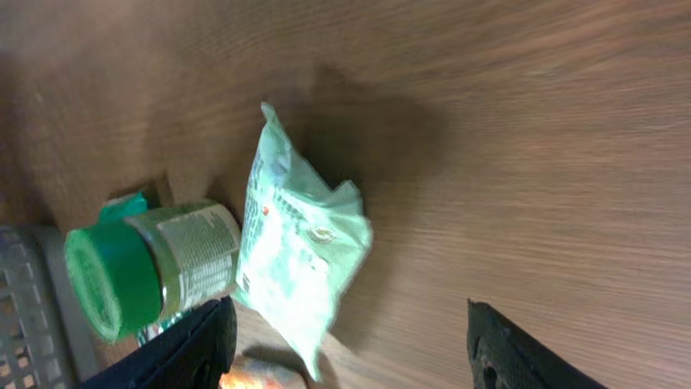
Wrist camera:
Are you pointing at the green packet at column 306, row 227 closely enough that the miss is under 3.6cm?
Yes
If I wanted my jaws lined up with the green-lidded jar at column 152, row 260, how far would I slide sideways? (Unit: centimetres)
10.3cm to the left
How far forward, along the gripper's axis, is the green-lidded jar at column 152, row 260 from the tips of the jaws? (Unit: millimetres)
84mm
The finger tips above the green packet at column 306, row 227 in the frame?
No
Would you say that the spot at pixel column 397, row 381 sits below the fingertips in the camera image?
Yes
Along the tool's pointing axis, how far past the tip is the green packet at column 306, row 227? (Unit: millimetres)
59mm
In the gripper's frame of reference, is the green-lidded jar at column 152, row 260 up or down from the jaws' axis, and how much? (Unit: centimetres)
4.1cm down
